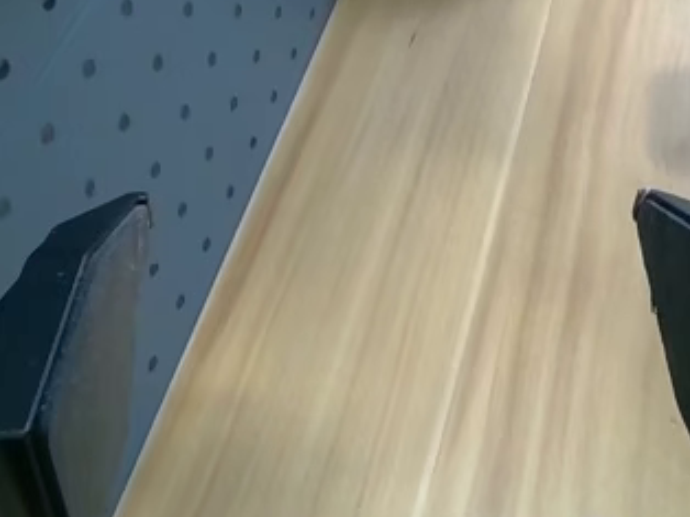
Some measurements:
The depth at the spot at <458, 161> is 35.1 centimeters.
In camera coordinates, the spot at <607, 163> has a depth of 33.7 centimeters.
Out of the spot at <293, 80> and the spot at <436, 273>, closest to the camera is the spot at <436, 273>.
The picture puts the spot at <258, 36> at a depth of 33.7 centimeters.
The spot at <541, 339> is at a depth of 30.4 centimeters.
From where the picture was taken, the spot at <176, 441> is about 30.8 centimeters away.
